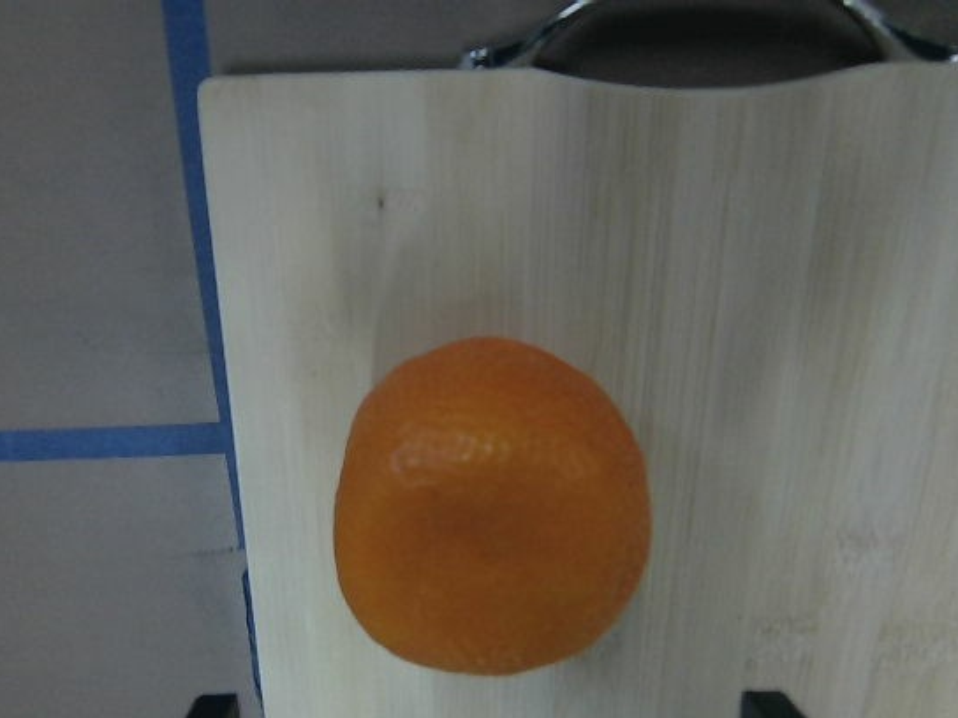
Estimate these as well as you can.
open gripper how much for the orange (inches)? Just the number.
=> 2.5
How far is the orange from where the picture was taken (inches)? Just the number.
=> 5.8
